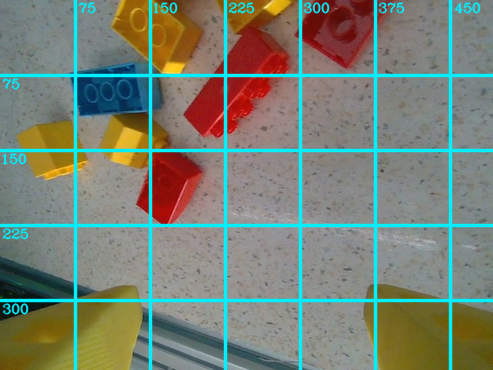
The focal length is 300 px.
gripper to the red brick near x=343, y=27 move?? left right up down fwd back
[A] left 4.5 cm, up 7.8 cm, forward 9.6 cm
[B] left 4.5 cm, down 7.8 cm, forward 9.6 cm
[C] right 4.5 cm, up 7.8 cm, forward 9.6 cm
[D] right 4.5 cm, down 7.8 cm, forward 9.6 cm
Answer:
C
